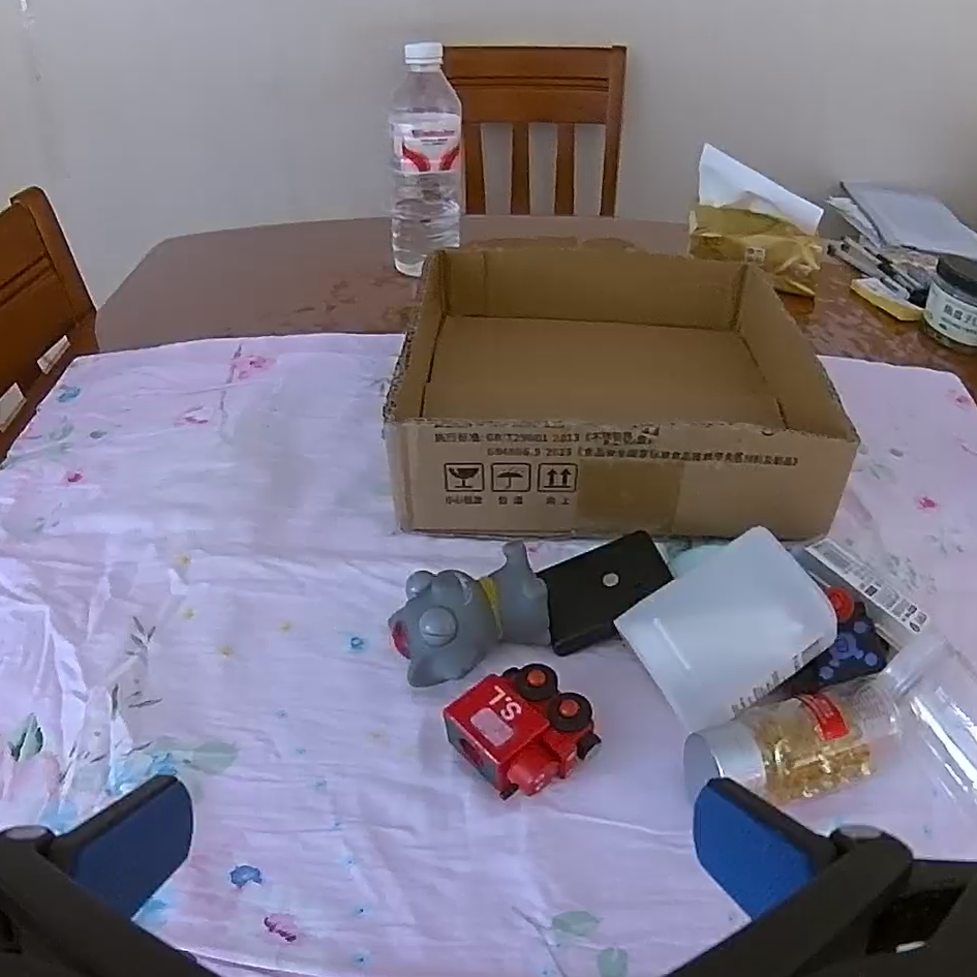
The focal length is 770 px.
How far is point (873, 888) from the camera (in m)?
0.076
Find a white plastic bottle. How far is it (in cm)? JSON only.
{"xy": [427, 119], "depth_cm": 55.8}
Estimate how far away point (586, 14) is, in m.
1.063
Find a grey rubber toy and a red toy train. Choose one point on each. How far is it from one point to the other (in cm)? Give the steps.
Grey rubber toy: at (455, 618), depth ≈ 34.1 cm
Red toy train: at (524, 730), depth ≈ 31.1 cm
Difference in the image plane ≈ 5.3 cm
Depth difference = 34.1 - 31.1 = 3.0 cm
Distance = √(difference in the image plane² + depth difference²) = √(5.3² + 3.0²) = 6.1 cm
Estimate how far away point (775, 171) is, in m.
1.255
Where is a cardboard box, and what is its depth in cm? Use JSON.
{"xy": [570, 390], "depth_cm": 49.9}
